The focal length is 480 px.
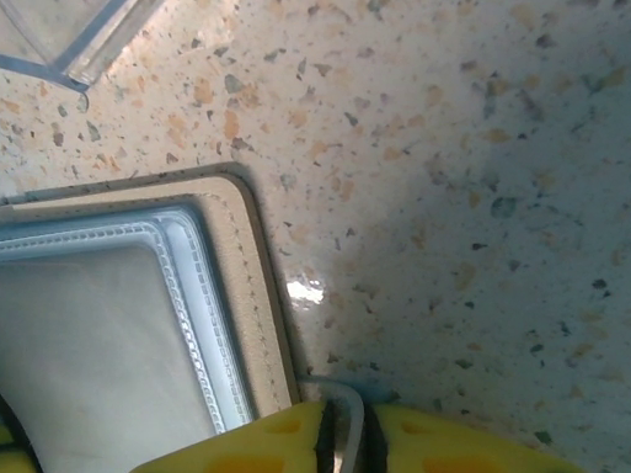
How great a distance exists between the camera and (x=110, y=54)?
0.085 metres

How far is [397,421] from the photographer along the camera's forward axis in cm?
7.8

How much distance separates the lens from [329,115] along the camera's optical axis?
0.073 meters

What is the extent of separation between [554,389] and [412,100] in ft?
0.162

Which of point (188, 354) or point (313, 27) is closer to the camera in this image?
point (313, 27)

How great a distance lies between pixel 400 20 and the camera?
6.4 centimetres

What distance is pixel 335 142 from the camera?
0.242 ft

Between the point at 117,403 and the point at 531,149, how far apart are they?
0.312 feet

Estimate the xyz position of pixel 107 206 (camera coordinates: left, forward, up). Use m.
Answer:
(0.040, 0.095, 0.006)

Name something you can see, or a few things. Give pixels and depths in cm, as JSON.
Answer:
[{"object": "counter", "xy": [501, 131], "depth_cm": 6.3}, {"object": "holder", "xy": [257, 278], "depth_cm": 8.5}]

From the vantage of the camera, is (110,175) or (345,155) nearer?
(345,155)

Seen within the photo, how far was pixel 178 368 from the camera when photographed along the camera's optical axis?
0.095 meters

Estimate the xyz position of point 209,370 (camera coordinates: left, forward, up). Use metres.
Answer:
(0.020, 0.092, -0.025)

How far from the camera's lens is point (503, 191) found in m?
0.066

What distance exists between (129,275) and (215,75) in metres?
0.040

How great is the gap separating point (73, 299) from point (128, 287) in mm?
15

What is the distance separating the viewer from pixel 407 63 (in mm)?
65
